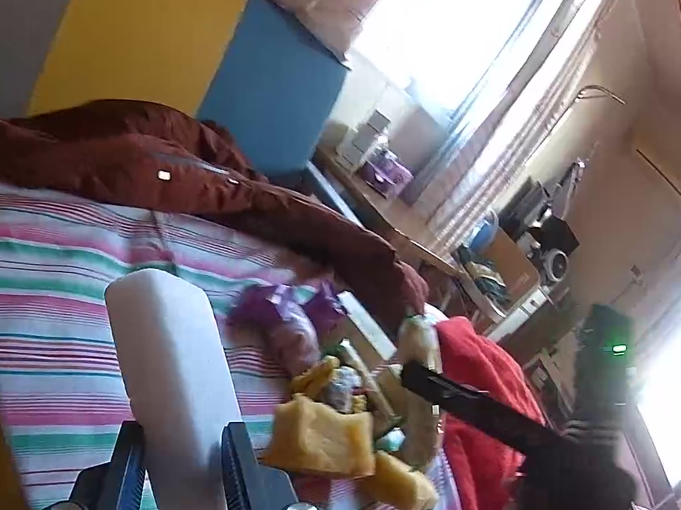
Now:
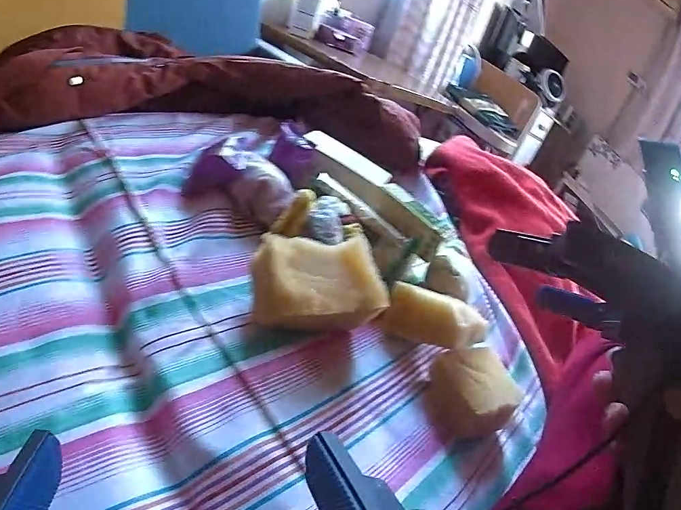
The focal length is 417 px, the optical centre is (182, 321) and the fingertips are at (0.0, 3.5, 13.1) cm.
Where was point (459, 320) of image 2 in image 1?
[418, 494]
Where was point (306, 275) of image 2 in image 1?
[320, 436]
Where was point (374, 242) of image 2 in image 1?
[370, 412]
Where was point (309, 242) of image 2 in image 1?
[327, 409]
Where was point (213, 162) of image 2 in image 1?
[264, 305]
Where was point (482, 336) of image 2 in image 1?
[431, 506]
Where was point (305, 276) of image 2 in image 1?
[318, 437]
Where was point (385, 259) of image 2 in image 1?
[375, 428]
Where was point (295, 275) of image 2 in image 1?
[312, 436]
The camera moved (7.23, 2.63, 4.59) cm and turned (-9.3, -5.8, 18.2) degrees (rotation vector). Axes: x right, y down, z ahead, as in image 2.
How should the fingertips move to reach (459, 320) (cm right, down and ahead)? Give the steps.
Same point in image 1: (418, 494)
Lens distortion: too large to triangulate
Depth ≈ 23.9 cm
Right of the camera ≈ 18.9 cm
Down from the camera ≈ -0.1 cm
From the fingertips = (right, down, depth) - fingertips = (18.9, -0.1, 23.9) - (0.0, 3.5, 13.1) = (18.9, -3.6, 10.8) cm
Is that point where the fingertips would close? no
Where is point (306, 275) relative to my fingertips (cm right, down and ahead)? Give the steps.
Same point in image 1: (320, 436)
Lens distortion: too large to triangulate
Depth ≈ 24.0 cm
Right of the camera ≈ 7.4 cm
Down from the camera ≈ -2.8 cm
From the fingertips = (right, down, depth) - fingertips = (7.4, -2.8, 24.0) - (0.0, 3.5, 13.1) = (7.4, -6.3, 10.9) cm
Is that point where the fingertips would close? no
